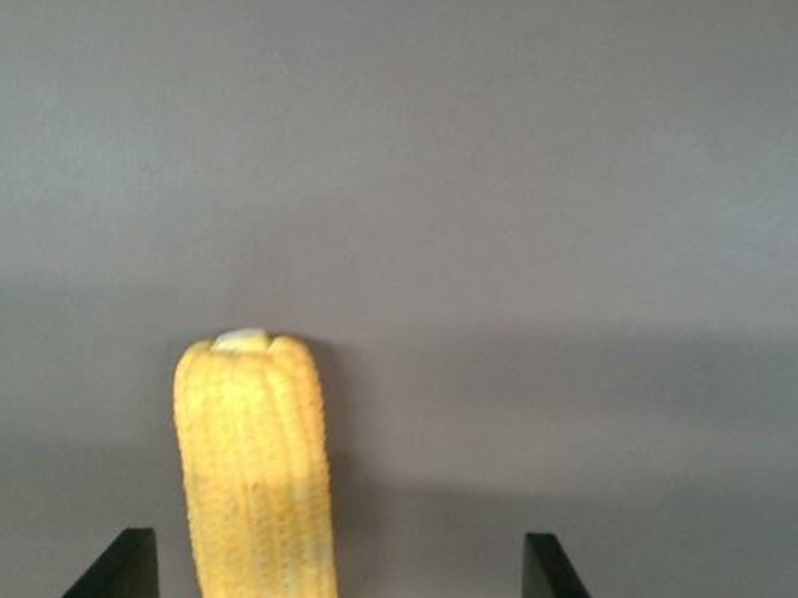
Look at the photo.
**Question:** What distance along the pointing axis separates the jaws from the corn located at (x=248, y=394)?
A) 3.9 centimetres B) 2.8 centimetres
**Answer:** A)

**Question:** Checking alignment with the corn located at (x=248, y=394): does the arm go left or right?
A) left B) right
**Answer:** A)

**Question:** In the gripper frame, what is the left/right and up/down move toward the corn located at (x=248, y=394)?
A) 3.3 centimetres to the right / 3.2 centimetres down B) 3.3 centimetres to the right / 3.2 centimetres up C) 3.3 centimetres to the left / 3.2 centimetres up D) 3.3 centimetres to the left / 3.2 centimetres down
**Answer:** C)

